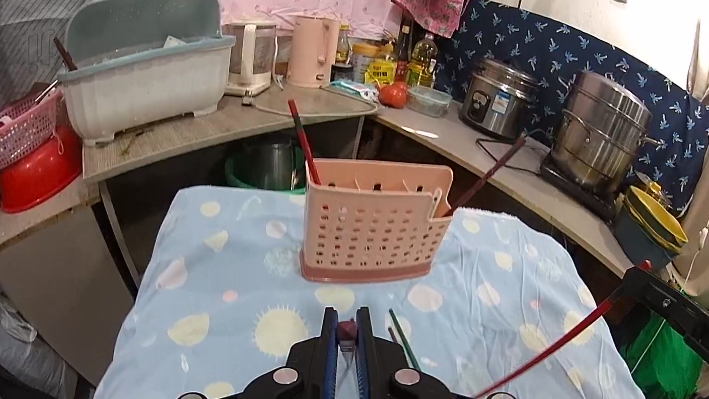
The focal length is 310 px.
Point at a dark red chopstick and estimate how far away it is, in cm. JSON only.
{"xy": [291, 102], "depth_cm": 31.7}
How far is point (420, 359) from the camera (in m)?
0.334
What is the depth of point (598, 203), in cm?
66.9
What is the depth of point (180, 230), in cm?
42.0
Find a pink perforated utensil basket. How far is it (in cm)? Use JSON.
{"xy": [372, 223], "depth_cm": 35.3}
